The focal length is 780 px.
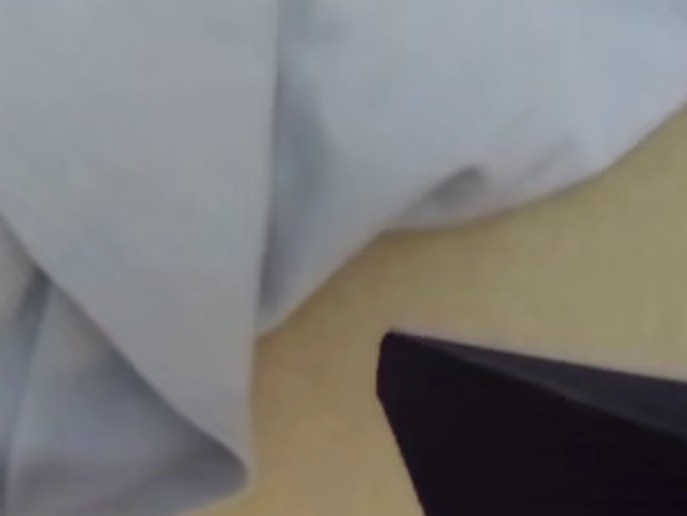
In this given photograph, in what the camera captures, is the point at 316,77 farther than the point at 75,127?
Yes

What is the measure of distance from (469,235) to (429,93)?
4.1 cm

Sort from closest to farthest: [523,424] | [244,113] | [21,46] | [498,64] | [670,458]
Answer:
[670,458] → [523,424] → [21,46] → [244,113] → [498,64]

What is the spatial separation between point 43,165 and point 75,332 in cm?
4.0

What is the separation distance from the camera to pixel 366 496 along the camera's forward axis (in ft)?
0.691

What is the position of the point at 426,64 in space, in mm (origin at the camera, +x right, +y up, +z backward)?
(25, 53, -214)

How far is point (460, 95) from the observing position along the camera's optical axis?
0.717ft

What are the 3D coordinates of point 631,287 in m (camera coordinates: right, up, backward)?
(0.099, -0.012, -0.252)

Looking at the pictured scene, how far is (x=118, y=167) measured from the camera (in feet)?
0.583

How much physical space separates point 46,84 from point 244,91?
0.163 ft

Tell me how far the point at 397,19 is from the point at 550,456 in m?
0.158

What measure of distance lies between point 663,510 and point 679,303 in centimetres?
22.4

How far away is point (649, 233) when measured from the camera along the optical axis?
0.839 feet

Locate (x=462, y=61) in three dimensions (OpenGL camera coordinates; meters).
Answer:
(0.036, 0.055, -0.219)

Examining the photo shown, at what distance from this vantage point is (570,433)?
0.242ft

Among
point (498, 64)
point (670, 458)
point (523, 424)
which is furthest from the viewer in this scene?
point (498, 64)

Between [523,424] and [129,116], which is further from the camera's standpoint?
[129,116]

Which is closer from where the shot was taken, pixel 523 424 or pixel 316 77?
pixel 523 424

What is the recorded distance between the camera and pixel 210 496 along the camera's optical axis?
0.190 m

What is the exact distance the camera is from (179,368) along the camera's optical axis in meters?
0.185

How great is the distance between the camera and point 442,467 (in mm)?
98

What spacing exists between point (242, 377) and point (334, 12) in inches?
3.87

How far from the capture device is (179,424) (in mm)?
186
